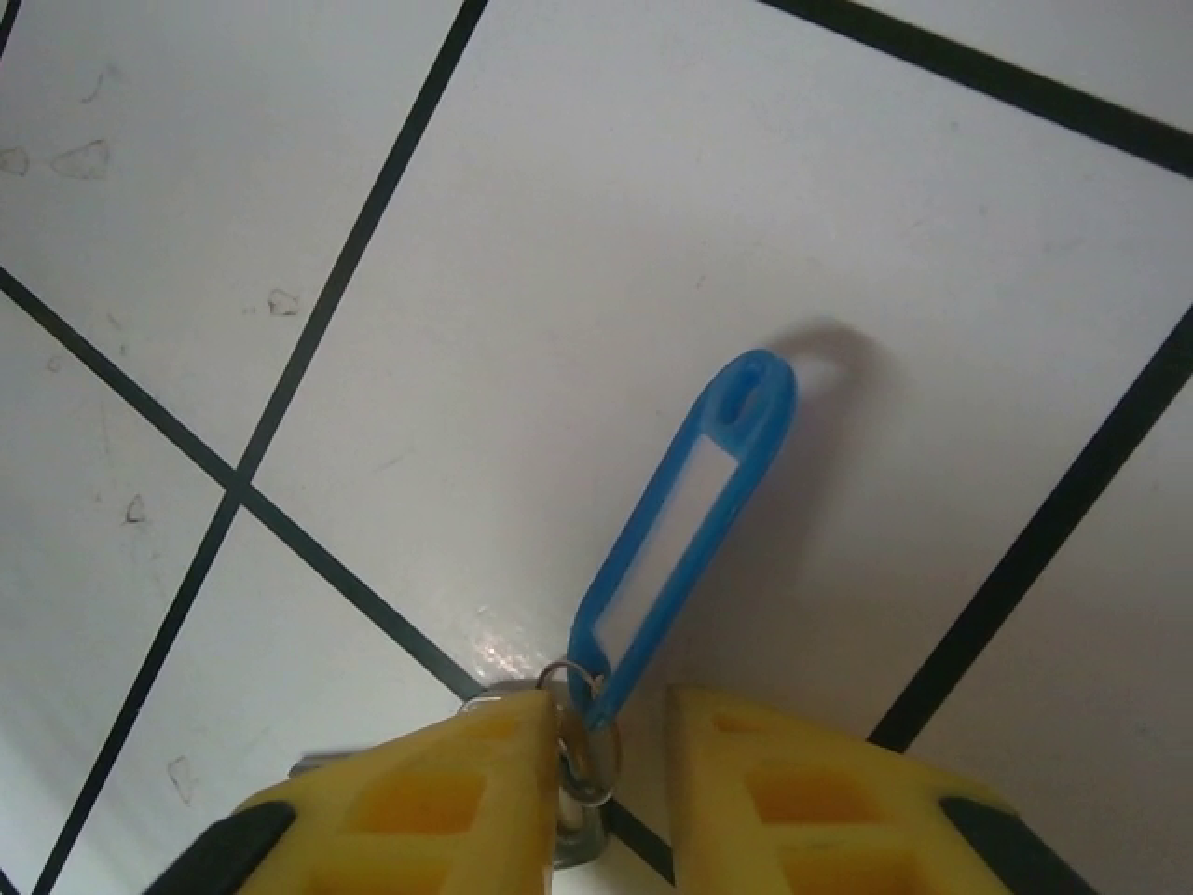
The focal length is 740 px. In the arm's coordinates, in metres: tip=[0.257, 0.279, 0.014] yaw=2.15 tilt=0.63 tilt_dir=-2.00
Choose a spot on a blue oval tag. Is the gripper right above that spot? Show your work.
Blue oval tag: at (681, 532)
Going straight down, the gripper lands at: (620, 720)
Error right in the image ≈ 0.009 m
Error up in the image ≈ 0.024 m
Image right, in the arm's axes = (cos(yaw), sin(yaw)) = (cos(2.15), sin(2.15)) = (-0.547, 0.837)
Image up, in the arm's axes = (-sin(yaw), cos(yaw)) = (-0.837, -0.547)
Move = error right × image right + error up × image up = 0.009 × (-0.547, 0.837) + 0.024 × (-0.837, -0.547) = (-0.025, -0.006) m
New position = tip + move = (0.257, 0.279) + (-0.025, -0.006) = (0.232, 0.273) m
Length of the move = √((-0.025)² + (-0.006)²) = 0.026 m
Lined up (within 0.02 m)? 0.026 ≥ 0.02, so no
